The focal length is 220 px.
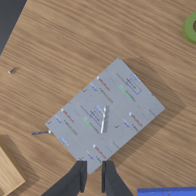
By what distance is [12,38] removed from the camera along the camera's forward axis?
1.570 ft

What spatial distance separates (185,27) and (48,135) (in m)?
0.364

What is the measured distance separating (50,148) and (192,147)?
0.305m

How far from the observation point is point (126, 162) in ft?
1.519

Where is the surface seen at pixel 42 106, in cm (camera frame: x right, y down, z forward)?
(-12.1, 1.9, 47.5)

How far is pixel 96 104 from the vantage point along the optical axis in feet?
1.447

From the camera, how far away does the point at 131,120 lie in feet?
1.430

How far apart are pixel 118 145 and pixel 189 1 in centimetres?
33.4

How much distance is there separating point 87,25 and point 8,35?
1075 millimetres

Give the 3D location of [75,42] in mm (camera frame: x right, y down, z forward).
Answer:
(-48, -120, 468)

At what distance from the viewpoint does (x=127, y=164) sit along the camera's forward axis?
46.3 cm

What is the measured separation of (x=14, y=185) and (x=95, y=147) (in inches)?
8.02

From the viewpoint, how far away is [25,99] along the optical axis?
47.8 centimetres

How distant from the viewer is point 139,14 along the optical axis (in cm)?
45.8

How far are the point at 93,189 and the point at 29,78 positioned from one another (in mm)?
278

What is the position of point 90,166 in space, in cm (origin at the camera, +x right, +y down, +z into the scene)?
(-1.6, 14.0, 44.3)

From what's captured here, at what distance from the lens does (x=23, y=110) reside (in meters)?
0.478

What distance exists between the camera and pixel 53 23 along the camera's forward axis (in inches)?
18.57
